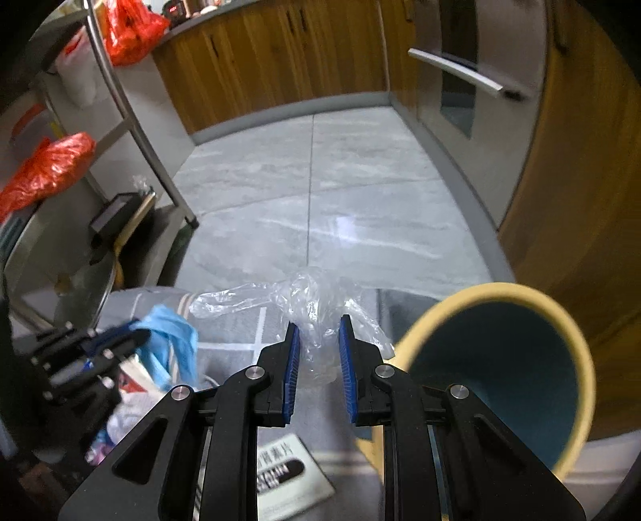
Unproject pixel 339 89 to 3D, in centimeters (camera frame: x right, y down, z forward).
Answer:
(9.4, -93.8, 107.6)

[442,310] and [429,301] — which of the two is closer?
[442,310]

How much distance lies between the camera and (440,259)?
547 millimetres

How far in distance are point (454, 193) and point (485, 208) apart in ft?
0.62

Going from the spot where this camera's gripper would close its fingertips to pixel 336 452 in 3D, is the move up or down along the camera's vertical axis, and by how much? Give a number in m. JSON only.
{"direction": "down", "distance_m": 0.137}

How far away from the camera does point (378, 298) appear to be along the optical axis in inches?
10.41

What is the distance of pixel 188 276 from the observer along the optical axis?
660 millimetres

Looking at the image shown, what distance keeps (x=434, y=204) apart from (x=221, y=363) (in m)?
0.66

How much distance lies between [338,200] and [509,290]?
23.07 inches

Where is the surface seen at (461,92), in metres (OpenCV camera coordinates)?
(0.336, -0.413, 0.410)

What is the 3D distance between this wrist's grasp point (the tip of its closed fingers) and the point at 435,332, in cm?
13.7

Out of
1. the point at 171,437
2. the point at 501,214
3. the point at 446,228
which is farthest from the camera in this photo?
the point at 446,228

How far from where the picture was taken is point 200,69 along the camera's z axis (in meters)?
0.89

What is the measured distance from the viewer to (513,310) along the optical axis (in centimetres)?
21.0

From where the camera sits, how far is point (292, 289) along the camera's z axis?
0.12m

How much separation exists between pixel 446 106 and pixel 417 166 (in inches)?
10.89

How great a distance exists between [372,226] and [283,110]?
99.3 cm

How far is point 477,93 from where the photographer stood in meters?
0.35

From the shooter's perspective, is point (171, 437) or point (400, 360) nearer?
point (171, 437)

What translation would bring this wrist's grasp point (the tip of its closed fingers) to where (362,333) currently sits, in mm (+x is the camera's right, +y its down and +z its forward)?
(23, 3, 9)

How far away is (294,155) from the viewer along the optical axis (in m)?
0.94

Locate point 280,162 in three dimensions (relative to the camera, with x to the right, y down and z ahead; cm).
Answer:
(-16.8, -41.9, 93.5)

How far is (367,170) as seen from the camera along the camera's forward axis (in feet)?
2.62

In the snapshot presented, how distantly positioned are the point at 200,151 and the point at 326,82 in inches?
32.34

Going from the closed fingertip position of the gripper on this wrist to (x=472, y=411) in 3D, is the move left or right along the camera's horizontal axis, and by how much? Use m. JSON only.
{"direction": "right", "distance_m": 0.044}

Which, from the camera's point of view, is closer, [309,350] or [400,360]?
[309,350]

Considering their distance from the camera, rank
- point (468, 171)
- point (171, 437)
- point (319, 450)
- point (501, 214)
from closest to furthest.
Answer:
point (171, 437) < point (319, 450) < point (501, 214) < point (468, 171)
